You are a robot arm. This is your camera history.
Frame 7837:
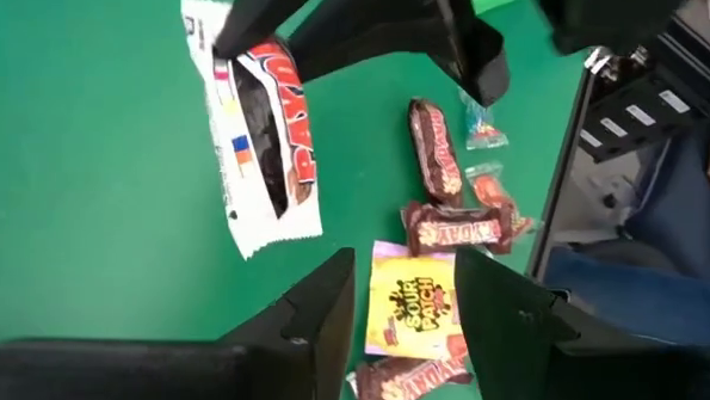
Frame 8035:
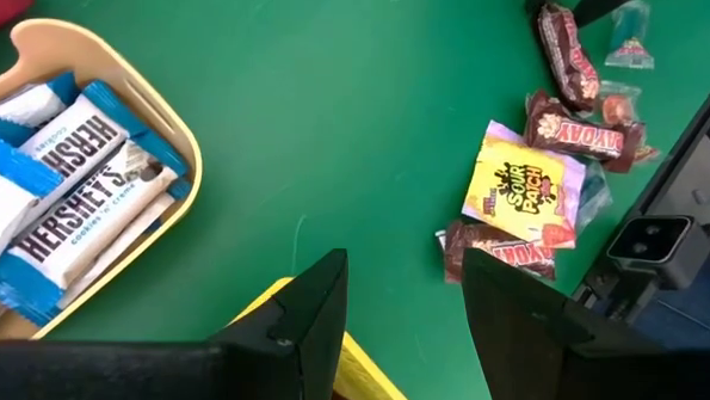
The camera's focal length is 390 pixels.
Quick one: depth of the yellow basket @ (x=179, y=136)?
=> approximately 185 millimetres
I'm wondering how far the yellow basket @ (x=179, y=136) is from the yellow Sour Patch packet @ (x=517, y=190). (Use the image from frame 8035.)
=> approximately 210 millimetres
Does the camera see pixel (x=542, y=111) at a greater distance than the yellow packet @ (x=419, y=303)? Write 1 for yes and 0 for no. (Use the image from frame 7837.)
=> 1
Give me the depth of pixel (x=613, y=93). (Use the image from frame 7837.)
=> approximately 564 millimetres
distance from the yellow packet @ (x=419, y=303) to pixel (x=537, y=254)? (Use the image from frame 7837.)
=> approximately 143 millimetres
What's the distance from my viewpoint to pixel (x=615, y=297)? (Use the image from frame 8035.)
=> approximately 270 millimetres
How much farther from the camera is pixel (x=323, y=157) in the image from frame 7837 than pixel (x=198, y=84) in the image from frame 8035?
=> 62 millimetres
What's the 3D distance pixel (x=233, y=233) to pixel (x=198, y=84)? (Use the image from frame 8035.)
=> approximately 93 millimetres
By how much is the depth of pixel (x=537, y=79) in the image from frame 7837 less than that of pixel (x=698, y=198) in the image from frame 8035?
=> 613 millimetres
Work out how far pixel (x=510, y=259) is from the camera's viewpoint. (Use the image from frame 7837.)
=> approximately 331 millimetres
